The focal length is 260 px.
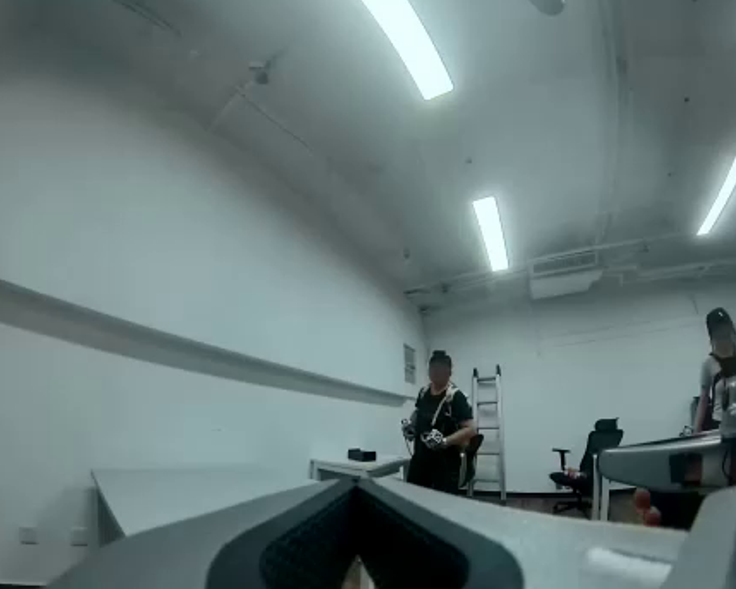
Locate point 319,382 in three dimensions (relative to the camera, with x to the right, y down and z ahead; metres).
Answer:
(-0.413, 0.747, 2.102)

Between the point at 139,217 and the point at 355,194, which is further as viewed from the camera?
the point at 355,194

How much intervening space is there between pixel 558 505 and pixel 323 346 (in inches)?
124.01

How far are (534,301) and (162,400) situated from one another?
4.30m

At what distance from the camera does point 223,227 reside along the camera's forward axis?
5.271ft

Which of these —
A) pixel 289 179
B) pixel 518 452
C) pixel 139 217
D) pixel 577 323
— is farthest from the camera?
pixel 577 323

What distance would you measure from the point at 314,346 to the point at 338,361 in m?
0.31

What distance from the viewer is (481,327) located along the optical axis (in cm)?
372.5

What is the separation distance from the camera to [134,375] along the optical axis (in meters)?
0.99

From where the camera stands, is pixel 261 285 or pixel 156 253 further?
pixel 261 285

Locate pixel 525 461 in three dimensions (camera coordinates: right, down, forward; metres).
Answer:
(2.080, 2.015, 2.597)

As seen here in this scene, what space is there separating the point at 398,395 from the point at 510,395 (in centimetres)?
156.2

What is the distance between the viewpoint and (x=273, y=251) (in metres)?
1.93

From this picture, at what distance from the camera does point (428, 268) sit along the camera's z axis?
3671mm

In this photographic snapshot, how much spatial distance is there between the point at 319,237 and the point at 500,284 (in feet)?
9.34

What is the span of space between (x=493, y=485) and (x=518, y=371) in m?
1.55

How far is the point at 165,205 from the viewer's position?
1289 mm

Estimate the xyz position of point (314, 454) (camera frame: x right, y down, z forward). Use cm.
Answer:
(-42.4, 127.5, 178.9)

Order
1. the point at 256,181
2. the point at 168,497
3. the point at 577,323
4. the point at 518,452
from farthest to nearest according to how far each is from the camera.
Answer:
1. the point at 577,323
2. the point at 518,452
3. the point at 256,181
4. the point at 168,497

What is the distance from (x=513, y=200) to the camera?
8.472 feet

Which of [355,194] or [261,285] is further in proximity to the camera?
[355,194]

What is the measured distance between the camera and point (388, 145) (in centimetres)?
216.7

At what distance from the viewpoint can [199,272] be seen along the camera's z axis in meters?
1.38
